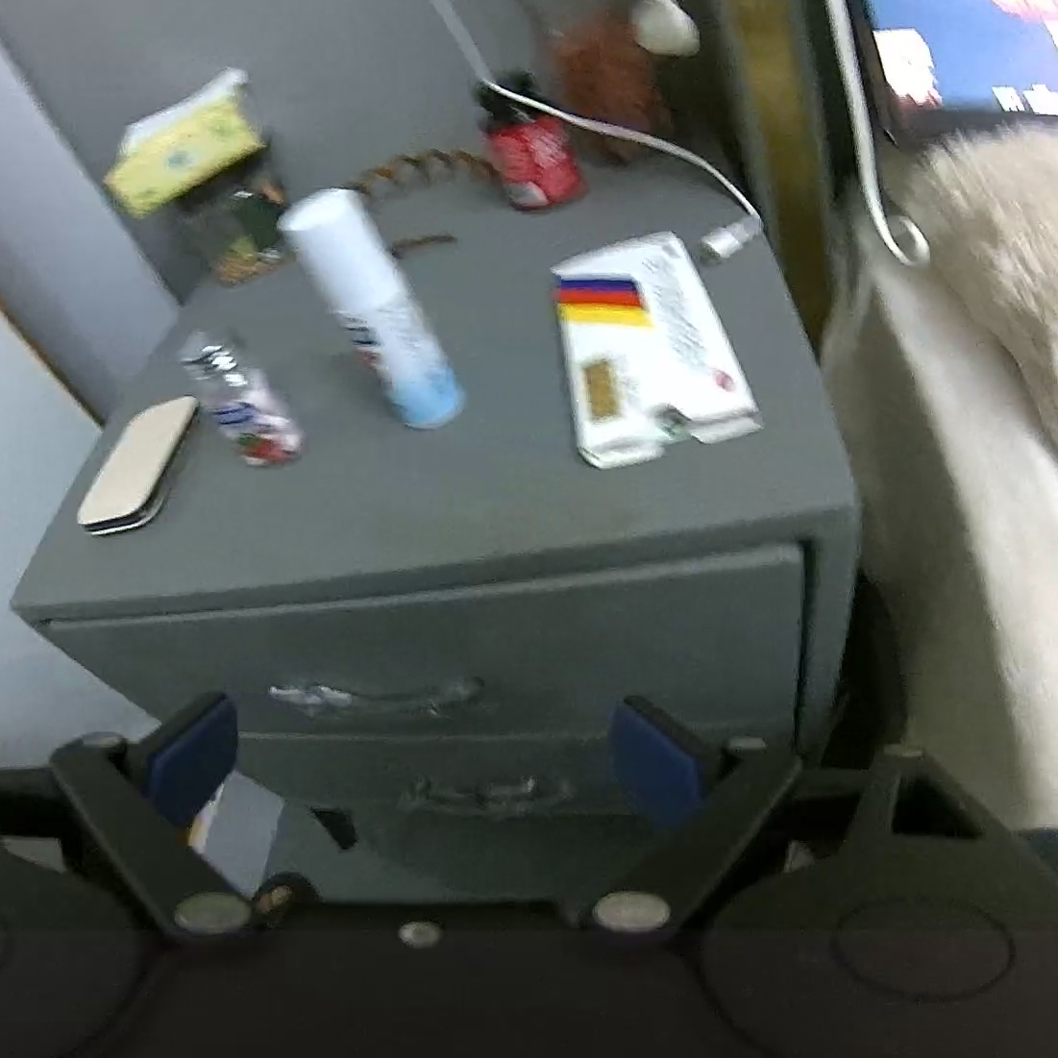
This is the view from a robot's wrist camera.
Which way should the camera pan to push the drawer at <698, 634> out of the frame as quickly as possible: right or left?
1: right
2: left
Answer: 2
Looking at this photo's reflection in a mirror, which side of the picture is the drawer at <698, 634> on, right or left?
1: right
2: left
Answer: 2
